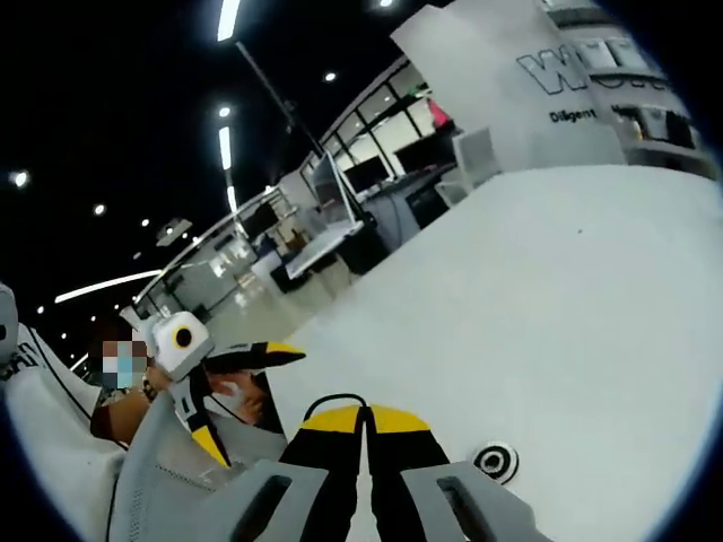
what is distance between point (x=446, y=190) and point (x=201, y=337)
(Unit: feet) Answer in JSON.
=> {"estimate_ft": 5.7}
distance camera point (x=201, y=337)
(Unit: feet) Answer in JSON.
=> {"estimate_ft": 0.8}
Camera-to-point (x=365, y=134) range? (Unit: feet) Answer in JSON.
=> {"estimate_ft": 11.4}
Can you see whether point (x=513, y=108) or point (x=287, y=175) is farther from the camera? Answer in JSON.
=> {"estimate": "point (x=287, y=175)"}
So how far is point (x=287, y=175) from point (x=365, y=134)? (Unit: feet) Answer in JSON.
=> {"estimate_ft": 6.6}
Which is at a greater distance from the camera, point (x=257, y=220) or point (x=446, y=190)? Answer in JSON.
=> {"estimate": "point (x=257, y=220)"}
depth from camera for point (x=464, y=421)
(Unit: feet) Answer in JSON.
=> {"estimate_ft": 0.6}
